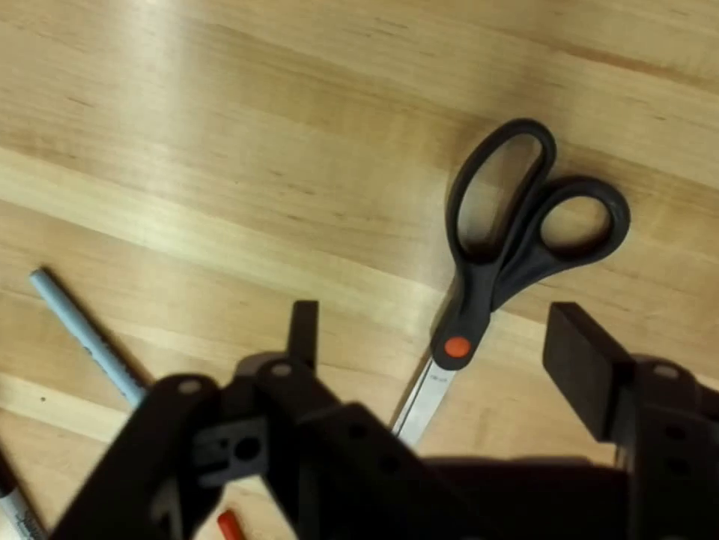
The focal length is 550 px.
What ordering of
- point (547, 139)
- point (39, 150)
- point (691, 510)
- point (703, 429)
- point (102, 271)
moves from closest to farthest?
1. point (691, 510)
2. point (703, 429)
3. point (547, 139)
4. point (39, 150)
5. point (102, 271)

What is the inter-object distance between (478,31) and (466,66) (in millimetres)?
13

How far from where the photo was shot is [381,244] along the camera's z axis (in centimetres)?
24.7

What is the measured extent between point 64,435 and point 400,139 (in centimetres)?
25.9

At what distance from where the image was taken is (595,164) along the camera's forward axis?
0.224 m

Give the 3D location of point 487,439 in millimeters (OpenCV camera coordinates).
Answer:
(66, 88, 288)

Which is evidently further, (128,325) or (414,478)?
(128,325)

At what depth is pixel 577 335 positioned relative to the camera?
0.147 metres

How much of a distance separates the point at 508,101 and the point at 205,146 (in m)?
0.127

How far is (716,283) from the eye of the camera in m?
0.240

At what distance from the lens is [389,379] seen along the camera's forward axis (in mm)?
277

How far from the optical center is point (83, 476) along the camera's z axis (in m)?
0.331

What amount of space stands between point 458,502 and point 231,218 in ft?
0.643

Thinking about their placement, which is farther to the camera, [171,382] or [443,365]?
[443,365]

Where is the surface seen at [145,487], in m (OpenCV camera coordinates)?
(-0.033, 0.033, 0.083)

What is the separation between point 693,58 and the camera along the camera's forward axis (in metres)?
0.206

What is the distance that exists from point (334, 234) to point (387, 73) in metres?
0.072

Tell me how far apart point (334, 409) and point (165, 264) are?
0.619 feet

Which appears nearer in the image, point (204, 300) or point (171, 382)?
point (171, 382)

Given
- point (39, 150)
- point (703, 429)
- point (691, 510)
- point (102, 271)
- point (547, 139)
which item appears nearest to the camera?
point (691, 510)

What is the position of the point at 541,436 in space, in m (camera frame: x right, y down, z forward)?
(0.092, 0.084, 0.283)

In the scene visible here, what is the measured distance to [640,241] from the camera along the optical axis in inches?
9.28

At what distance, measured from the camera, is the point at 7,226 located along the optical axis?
262 mm
